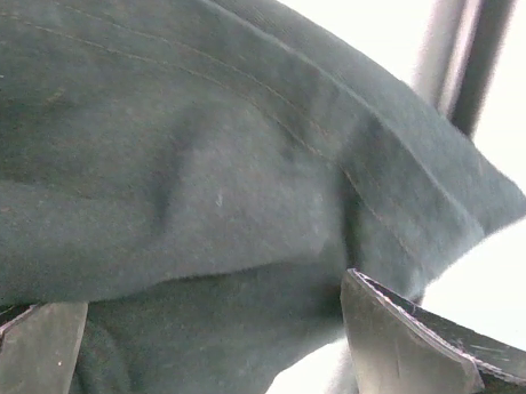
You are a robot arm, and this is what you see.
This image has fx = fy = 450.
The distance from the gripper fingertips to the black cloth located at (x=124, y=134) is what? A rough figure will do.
Approximately 59 mm.
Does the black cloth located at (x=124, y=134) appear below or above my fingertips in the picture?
Above.
